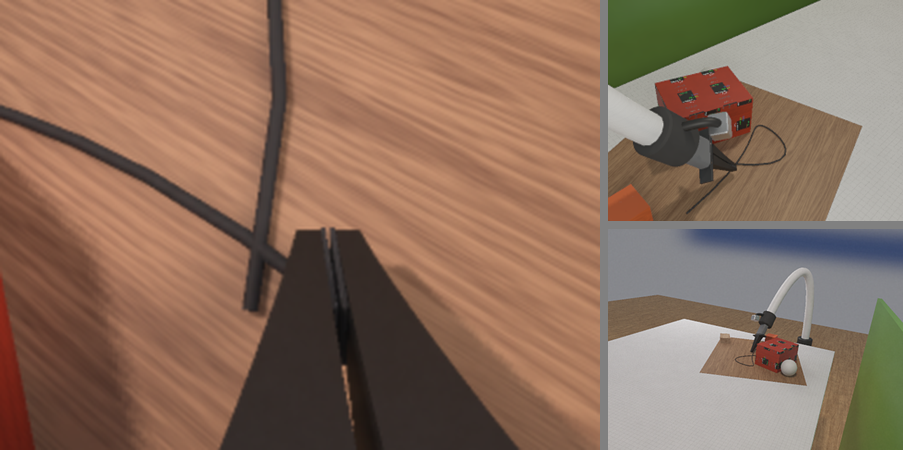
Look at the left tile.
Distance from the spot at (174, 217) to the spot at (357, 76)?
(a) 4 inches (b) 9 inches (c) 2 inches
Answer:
c
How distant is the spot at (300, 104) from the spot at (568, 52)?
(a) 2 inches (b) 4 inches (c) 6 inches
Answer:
a
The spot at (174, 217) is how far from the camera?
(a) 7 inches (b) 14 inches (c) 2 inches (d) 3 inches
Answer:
a
